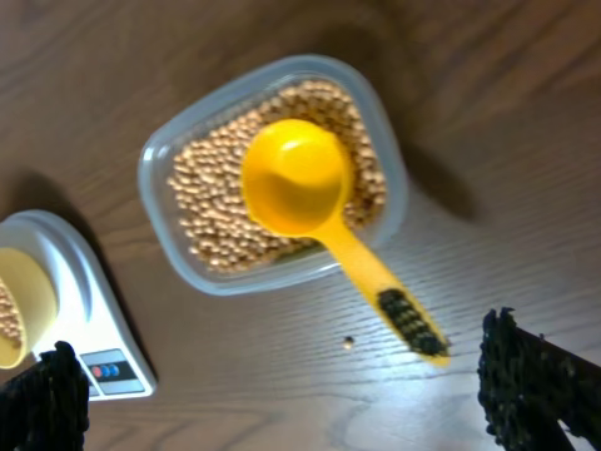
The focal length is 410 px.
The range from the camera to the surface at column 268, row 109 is 24.5 centimetres.
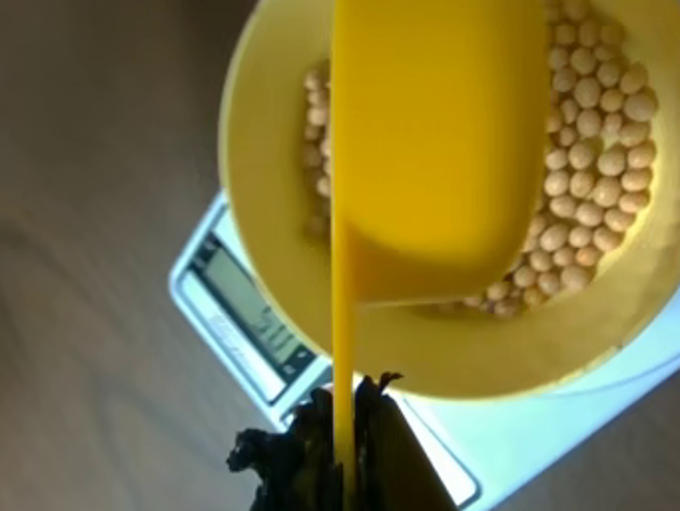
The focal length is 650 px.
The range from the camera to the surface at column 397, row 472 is 7.0 centimetres.
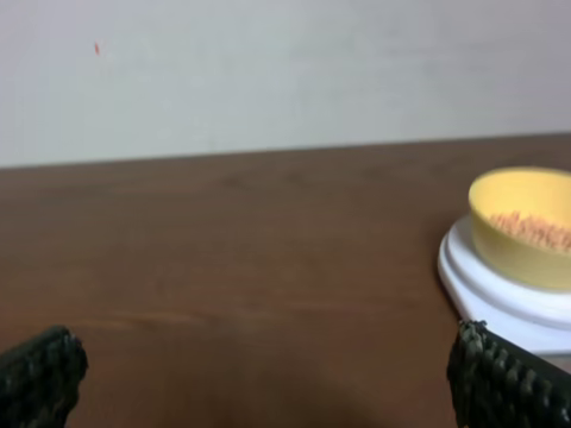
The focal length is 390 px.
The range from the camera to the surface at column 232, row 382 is 26.6 centimetres.
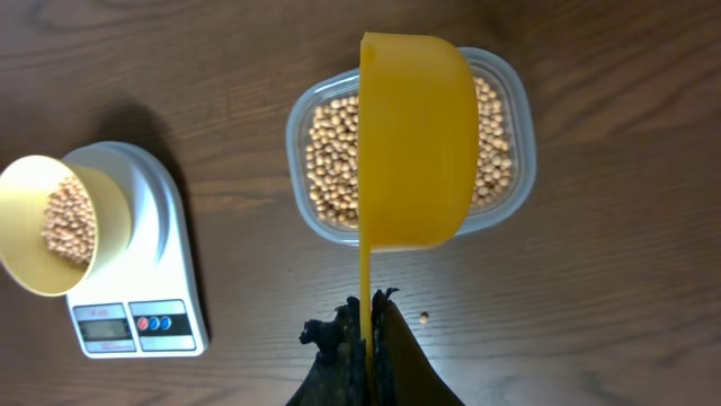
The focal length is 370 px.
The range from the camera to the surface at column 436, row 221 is 9.0 centimetres.
